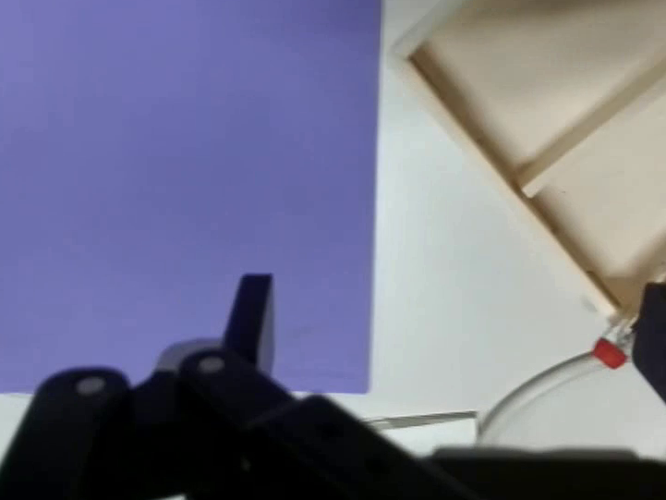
> what is distance of the spot at (x=264, y=319) to the camera
Give it in inches.
5.3
> What distance separates the spot at (x=439, y=364) from the camera (inches)?
14.6
> What depth does the camera see the spot at (x=445, y=194) at (inches)?
13.4
> So how far away from us is the spot at (x=97, y=365) in this picture (inches)?
15.2
> From this vantage point, how far off is the spot at (x=228, y=95) (inches)?
12.9
